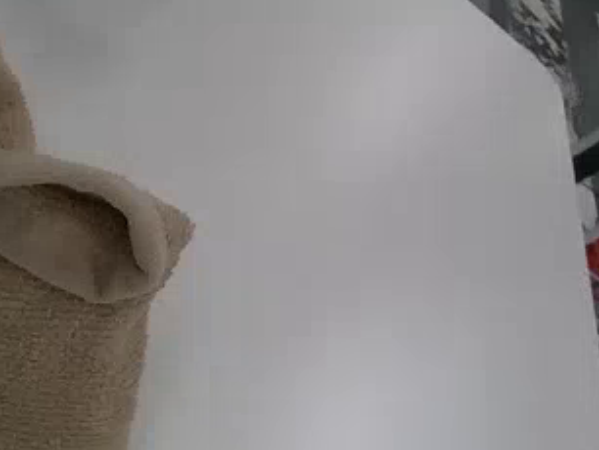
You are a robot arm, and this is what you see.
What's the distance to the spot at pixel (81,118) from the camera position? Reply in plain English.
It's about 39.4 centimetres away.

Work out how far the spot at pixel (414,239) is from the camera's viewpoint. Reply in plain English.
The depth is 53.3 centimetres.

Which one is closer to the lens, the spot at pixel (79,94) or the spot at pixel (427,243), in this image? Reply in plain English.
The spot at pixel (79,94) is nearer the lens.

depth check: the spot at pixel (460,231) beyond the spot at pixel (165,57)? Yes or no?
yes

